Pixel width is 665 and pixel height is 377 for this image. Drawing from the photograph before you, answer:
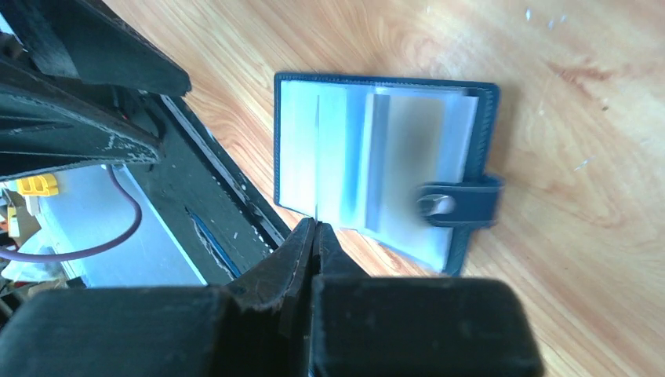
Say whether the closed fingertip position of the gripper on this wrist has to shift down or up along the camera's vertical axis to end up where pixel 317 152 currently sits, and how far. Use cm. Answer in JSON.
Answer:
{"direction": "up", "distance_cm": 4.1}

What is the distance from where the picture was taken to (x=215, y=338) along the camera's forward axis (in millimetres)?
34

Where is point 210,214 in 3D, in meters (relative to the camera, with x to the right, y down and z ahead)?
(-0.123, 0.029, 0.348)

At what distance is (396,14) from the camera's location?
0.621 ft

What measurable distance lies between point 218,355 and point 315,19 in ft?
0.740

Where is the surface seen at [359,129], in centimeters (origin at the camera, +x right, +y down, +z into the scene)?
(1.9, -3.6, 20.9)

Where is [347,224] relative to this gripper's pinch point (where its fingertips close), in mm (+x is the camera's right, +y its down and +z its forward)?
(19, 8, 81)

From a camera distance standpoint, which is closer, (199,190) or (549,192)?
(549,192)

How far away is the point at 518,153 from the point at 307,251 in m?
0.127

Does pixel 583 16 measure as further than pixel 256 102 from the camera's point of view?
No

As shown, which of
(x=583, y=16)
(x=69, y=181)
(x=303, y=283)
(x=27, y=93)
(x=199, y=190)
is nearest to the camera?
(x=303, y=283)

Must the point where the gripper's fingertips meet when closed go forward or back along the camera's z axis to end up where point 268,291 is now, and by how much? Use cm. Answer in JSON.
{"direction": "back", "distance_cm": 7.5}

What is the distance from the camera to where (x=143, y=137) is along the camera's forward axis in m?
0.143

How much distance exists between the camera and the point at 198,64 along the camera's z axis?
0.991 ft

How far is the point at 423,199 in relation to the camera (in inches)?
7.06

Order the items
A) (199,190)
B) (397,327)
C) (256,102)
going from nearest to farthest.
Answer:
(397,327), (256,102), (199,190)

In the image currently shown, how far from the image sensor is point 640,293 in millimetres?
154

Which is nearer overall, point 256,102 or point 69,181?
point 256,102

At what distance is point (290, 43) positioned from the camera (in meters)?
0.237

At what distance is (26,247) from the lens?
249.4 cm

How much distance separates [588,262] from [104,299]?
0.653 ft

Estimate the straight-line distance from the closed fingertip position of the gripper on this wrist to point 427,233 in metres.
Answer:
0.078

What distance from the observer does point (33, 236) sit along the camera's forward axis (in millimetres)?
2479

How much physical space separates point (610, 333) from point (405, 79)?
0.165 metres

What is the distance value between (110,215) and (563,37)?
568 mm

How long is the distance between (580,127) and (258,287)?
0.159 metres

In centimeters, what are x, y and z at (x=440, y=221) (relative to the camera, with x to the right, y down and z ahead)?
(5.8, 1.8, 17.6)
